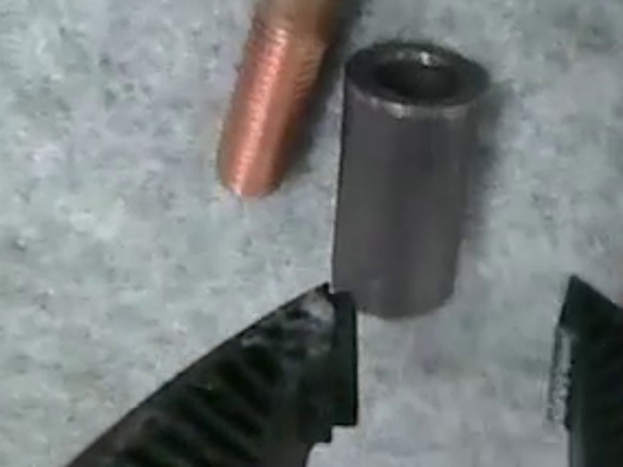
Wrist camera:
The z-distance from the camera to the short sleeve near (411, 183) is 13cm.
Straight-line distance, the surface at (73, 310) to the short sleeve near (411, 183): 7cm.
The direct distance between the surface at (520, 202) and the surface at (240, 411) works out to 6cm.
